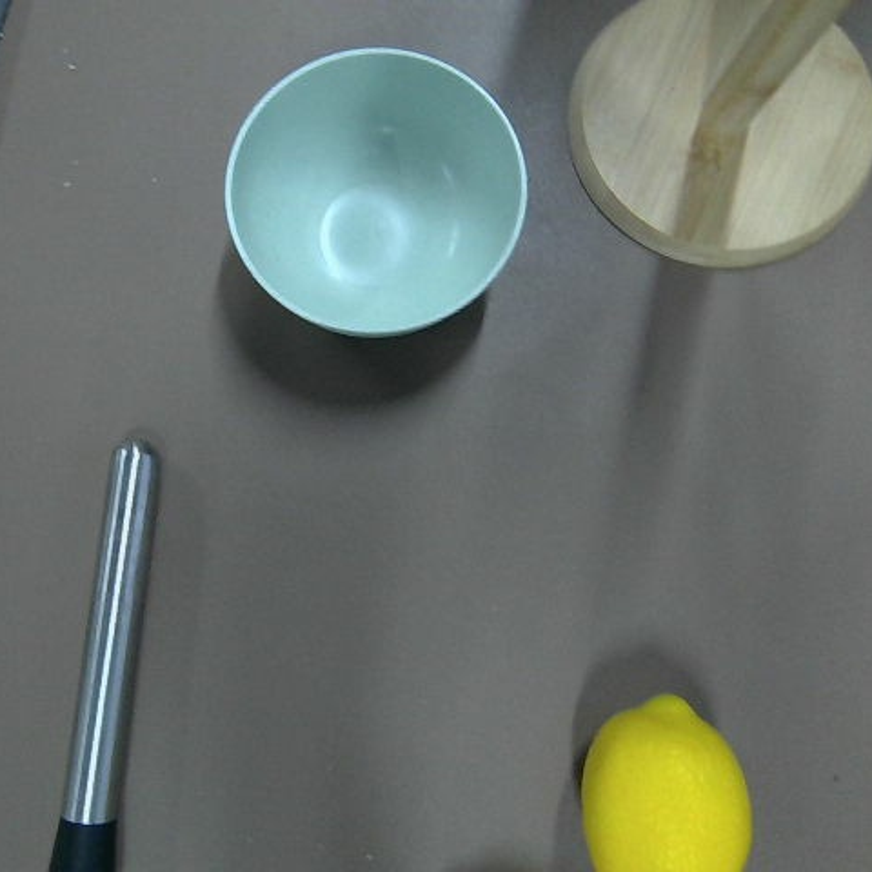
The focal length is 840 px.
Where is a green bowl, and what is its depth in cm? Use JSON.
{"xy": [376, 168], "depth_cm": 42.5}
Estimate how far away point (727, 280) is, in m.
0.412
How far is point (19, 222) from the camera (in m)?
0.444
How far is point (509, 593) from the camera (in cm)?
39.6
